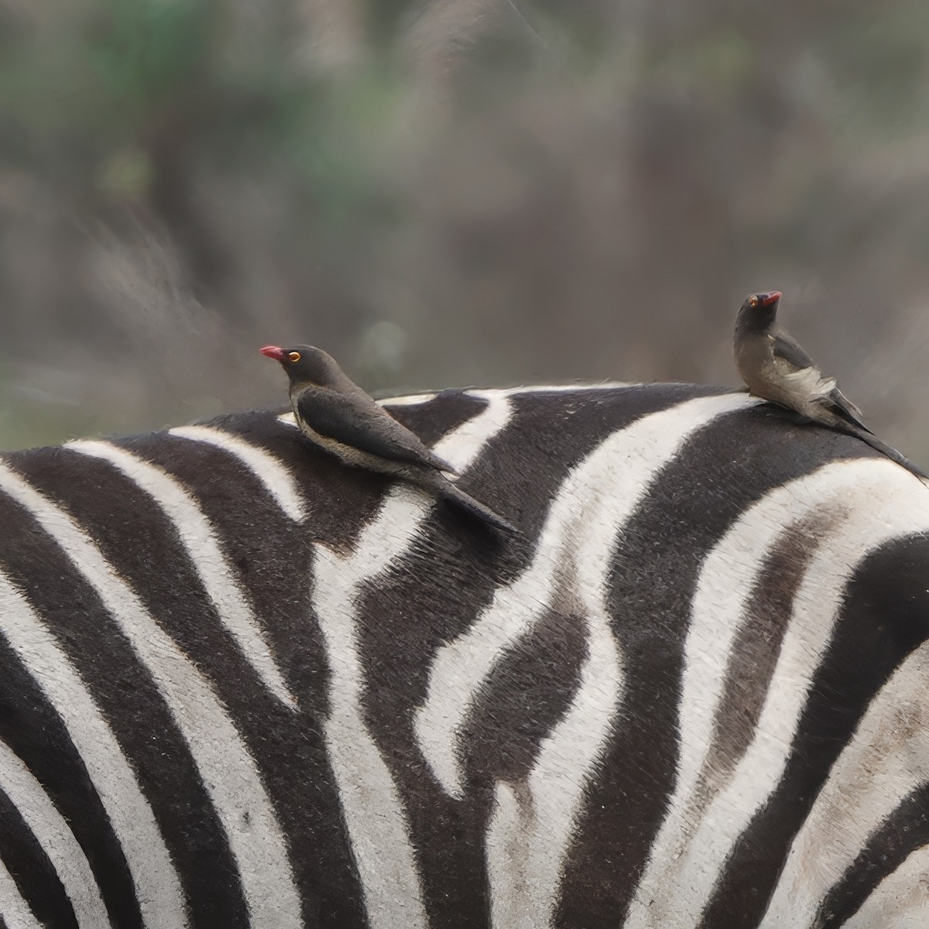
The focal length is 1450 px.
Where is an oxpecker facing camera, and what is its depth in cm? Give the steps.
Position in the image: (365, 427)
Edges: (261, 349), (515, 531)
Span in the image = √((515 - 261)² + (531 - 349)²) = 312 px
Real span ≈ 19.0 cm
Depth = focal length × real span / span in the image = 1450 × 19.0 / 312 = 88.3 cm
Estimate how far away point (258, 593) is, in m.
0.846
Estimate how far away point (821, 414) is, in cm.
89.0
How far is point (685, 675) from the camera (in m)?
0.830
